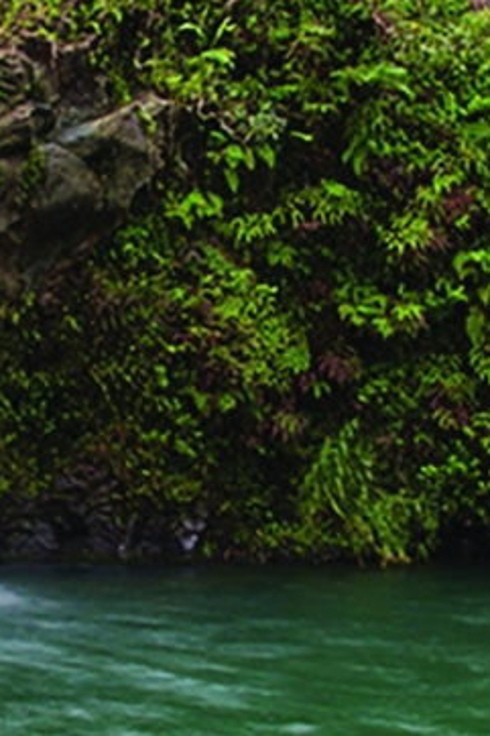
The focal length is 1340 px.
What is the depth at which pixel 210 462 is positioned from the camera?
39.6 feet

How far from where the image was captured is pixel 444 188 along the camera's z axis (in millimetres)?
12404

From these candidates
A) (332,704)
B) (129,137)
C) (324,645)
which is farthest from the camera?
(129,137)

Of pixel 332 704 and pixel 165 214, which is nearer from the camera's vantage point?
pixel 332 704

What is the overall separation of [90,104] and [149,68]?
0.70m

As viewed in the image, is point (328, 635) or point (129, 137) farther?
point (129, 137)

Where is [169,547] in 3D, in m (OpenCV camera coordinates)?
(-0.68, 1.62, 12.02)

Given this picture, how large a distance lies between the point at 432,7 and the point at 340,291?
10.1 ft

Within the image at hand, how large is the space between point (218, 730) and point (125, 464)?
17.8 feet

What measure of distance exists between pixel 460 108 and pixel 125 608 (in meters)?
6.03

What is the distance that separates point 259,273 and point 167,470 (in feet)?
6.59

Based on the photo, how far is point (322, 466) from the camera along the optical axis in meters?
12.1

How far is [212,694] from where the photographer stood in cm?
733

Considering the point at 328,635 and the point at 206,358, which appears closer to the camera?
the point at 328,635

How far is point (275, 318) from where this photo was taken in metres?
12.2

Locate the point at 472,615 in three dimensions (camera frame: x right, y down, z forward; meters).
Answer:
(1.65, 1.80, 9.88)

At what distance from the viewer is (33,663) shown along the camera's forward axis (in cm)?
786

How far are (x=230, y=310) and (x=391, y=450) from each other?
6.46 ft

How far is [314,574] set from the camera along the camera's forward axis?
11502 mm

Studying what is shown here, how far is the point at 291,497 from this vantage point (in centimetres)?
1223

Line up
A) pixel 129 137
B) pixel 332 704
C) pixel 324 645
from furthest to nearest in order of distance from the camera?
pixel 129 137 > pixel 324 645 > pixel 332 704

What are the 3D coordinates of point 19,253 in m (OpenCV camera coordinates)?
(-1.94, -0.99, 11.51)

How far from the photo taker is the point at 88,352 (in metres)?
11.9
